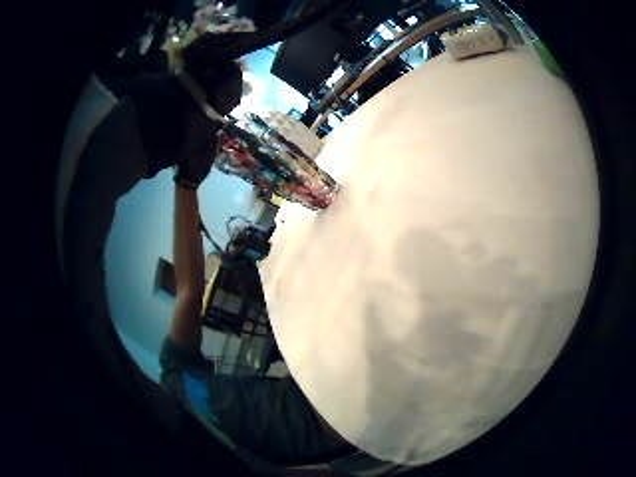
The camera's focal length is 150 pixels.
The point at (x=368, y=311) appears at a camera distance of 13.4 centimeters.
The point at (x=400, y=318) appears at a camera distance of 10.4 centimeters.
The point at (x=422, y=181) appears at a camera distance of 14.6 centimeters.
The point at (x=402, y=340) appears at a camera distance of 9.1 centimeters.
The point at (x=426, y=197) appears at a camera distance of 13.5 centimeters.
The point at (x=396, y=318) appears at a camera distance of 10.7 centimeters.
